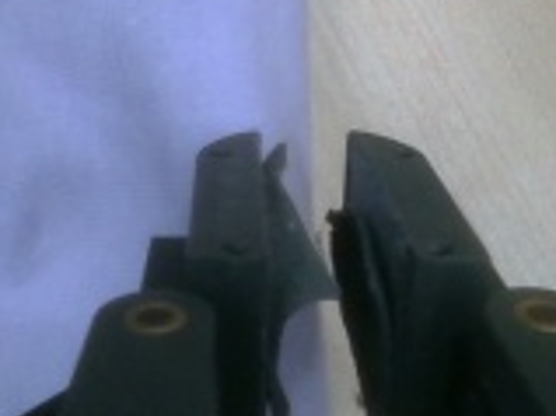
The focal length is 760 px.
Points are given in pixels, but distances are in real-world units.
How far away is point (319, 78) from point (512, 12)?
1.60 inches

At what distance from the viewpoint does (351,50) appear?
14.9cm

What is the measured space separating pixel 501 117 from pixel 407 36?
2.4 cm

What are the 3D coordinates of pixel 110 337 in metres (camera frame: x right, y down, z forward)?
(-0.014, 0.011, 0.065)

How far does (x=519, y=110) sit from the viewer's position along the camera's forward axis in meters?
0.149

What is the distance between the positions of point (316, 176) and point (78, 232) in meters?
0.049

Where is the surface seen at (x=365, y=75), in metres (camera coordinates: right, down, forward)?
(0.017, -0.026, 0.149)

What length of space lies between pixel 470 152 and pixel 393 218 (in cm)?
7.5

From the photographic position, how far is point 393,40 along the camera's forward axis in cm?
14.9

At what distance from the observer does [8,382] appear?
0.112m

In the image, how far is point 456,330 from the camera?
0.073 meters

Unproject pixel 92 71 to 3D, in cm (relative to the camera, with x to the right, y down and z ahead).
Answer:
(-3.1, -2.3, 12.3)

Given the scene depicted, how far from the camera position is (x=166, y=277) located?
7.8 centimetres

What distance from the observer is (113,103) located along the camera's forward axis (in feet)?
0.408

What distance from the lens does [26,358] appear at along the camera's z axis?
0.369 feet

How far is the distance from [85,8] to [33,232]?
0.038m

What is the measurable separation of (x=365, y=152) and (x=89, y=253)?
0.047 m

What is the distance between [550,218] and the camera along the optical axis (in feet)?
0.482
